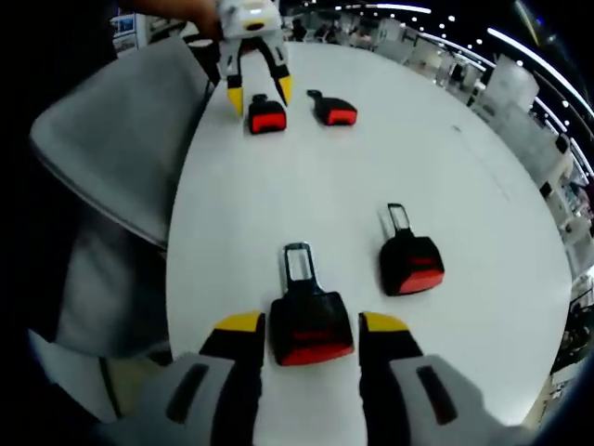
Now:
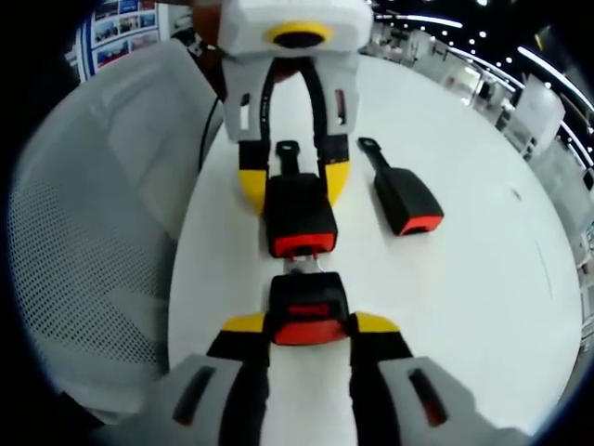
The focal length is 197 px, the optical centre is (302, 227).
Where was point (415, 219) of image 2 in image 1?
[335, 112]
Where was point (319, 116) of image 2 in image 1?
[275, 67]
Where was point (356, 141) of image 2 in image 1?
[305, 91]
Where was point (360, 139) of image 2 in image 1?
[308, 91]
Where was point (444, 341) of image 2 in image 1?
[373, 176]
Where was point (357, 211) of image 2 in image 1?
[302, 118]
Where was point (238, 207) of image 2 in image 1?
[229, 122]
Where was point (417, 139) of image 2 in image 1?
[355, 91]
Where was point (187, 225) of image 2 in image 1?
[197, 133]
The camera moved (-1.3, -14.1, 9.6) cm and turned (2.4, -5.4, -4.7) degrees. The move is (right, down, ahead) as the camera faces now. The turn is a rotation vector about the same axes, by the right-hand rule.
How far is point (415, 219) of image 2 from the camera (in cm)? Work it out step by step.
Same point in image 1: (335, 112)
Lens distortion: too large to triangulate
Estimated depth: about 14.6 cm
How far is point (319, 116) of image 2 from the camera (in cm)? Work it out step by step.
Same point in image 1: (275, 67)
Lens distortion: too large to triangulate
Estimated depth: about 12.8 cm
